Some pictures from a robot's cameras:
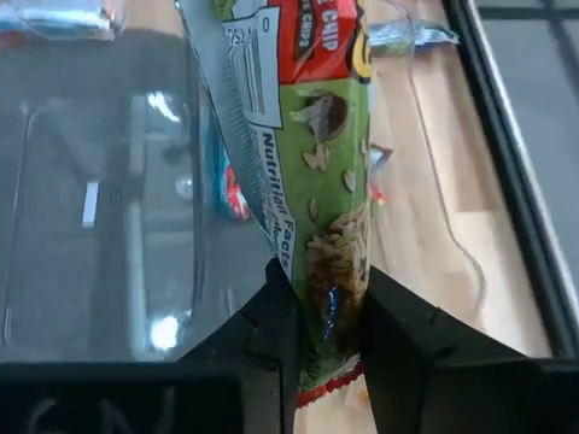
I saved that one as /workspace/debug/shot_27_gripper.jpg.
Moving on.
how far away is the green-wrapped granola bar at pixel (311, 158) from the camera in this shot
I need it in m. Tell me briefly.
0.074 meters from the camera.
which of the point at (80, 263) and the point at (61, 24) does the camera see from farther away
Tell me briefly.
That's the point at (61, 24).
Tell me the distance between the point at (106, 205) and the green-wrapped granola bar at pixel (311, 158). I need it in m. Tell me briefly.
About 0.304 meters.
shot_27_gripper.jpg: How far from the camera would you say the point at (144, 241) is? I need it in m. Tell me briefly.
Looks like 0.327 meters.
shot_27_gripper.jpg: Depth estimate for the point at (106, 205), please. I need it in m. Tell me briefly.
Depth: 0.334 meters.
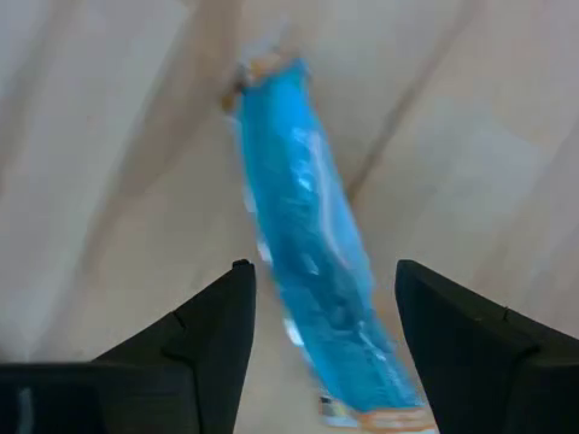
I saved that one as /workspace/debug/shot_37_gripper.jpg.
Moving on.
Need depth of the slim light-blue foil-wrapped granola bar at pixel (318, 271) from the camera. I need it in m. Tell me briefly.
I'd say 0.123 meters.
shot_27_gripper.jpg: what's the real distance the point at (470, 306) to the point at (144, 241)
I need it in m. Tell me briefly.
I'd say 0.281 meters.
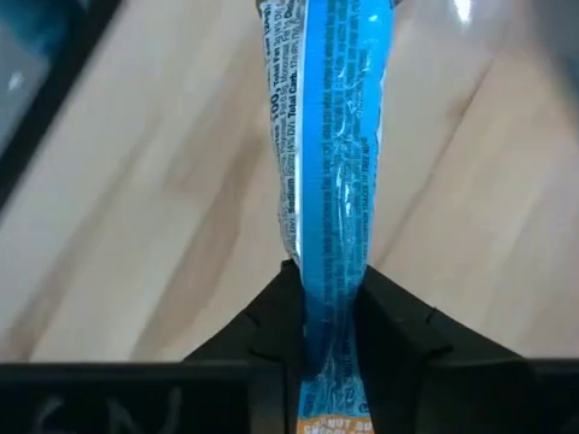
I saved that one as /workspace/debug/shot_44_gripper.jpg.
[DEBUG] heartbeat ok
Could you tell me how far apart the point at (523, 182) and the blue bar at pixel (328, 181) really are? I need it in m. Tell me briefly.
About 0.136 meters.
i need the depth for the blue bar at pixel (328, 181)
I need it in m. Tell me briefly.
Roughly 0.081 meters.
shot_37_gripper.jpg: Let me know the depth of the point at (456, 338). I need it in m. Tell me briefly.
I'd say 0.075 meters.
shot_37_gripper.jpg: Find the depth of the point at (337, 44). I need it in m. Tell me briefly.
It's roughly 0.135 meters from the lens.
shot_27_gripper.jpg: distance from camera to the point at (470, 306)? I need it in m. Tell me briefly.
It's 0.334 meters away.
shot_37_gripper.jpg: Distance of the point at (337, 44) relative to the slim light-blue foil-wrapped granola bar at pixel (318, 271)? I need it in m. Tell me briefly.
~0.078 meters
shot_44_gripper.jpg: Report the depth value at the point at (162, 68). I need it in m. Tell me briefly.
About 0.205 meters from the camera.
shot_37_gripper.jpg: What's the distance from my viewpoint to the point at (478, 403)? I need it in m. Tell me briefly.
Depth: 0.069 meters.
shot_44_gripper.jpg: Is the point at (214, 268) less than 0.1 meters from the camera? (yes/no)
No.
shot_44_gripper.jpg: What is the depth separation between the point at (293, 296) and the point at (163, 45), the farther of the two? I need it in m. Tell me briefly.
It's 0.126 meters farther away.
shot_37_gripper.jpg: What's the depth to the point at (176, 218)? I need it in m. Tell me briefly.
I'd estimate 0.152 meters.
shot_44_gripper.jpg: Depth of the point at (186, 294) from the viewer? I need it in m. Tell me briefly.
Estimated at 0.188 meters.
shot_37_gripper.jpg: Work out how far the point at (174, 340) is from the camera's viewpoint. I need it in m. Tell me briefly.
Around 0.063 meters.
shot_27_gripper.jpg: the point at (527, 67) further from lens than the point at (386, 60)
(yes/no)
Yes.
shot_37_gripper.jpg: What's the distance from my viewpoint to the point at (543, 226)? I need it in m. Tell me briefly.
It's roughly 0.129 meters from the lens.
